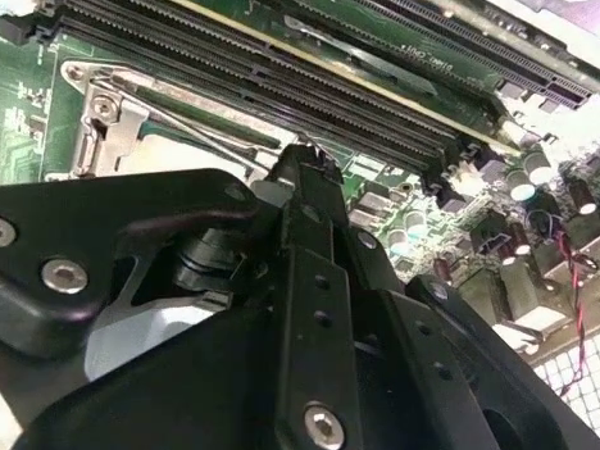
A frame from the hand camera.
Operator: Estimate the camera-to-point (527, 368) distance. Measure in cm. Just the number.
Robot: 10.6
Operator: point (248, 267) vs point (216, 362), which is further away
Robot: point (248, 267)
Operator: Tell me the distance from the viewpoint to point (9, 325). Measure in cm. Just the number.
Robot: 6.4
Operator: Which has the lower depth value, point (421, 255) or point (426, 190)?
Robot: point (426, 190)
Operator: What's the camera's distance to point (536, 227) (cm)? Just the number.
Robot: 19.4
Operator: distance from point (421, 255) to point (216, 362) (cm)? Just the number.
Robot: 16.8
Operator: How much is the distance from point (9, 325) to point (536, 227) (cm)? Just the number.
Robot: 18.1
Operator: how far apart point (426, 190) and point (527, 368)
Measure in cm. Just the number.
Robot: 8.4
